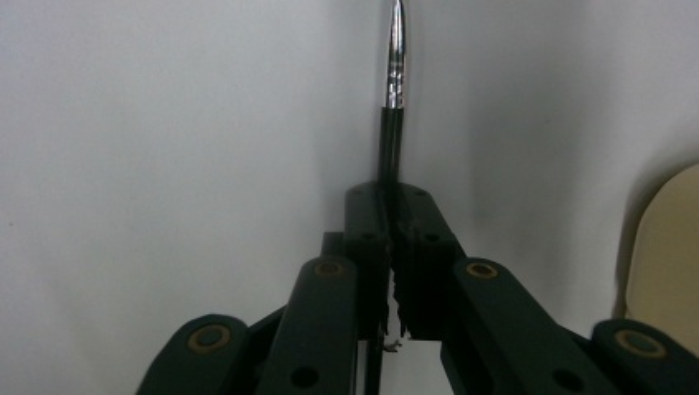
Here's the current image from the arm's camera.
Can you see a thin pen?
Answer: yes
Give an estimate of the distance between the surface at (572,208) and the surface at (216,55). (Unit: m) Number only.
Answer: 0.12
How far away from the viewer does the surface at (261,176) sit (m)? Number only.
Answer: 0.10
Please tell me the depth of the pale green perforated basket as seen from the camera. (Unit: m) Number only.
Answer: not in this picture
